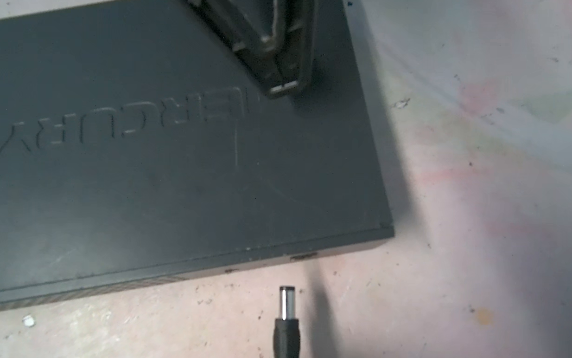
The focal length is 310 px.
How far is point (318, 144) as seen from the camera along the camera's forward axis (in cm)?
11.0

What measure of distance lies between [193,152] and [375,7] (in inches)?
4.34

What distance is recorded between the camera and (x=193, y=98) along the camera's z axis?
120 millimetres

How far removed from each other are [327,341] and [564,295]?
0.297 feet

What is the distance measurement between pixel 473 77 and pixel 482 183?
0.05 meters

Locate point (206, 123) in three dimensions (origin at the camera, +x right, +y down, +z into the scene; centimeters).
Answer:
(-2.9, -1.8, 11.6)

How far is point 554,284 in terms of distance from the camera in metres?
0.12

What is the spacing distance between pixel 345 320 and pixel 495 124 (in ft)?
0.33

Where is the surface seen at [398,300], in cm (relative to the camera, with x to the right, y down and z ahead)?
(4.2, 4.3, 11.5)

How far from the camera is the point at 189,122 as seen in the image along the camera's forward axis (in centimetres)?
11.6

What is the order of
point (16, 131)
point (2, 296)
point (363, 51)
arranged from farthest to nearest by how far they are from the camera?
point (363, 51) > point (16, 131) > point (2, 296)

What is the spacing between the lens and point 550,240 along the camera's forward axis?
0.12 metres

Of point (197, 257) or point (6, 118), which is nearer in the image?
point (197, 257)

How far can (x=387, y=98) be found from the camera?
0.14 meters

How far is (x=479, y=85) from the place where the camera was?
0.14 metres

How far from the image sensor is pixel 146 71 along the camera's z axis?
0.12 m

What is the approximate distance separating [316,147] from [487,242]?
76 mm

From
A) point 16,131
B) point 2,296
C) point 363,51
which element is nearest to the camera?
point 2,296

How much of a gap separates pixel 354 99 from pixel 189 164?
0.06 metres

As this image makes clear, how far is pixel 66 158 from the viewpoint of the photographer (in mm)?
113

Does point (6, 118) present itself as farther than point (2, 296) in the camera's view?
Yes

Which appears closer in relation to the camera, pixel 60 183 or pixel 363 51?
pixel 60 183

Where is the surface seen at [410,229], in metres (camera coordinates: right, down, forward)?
(0.049, 0.019, 0.123)
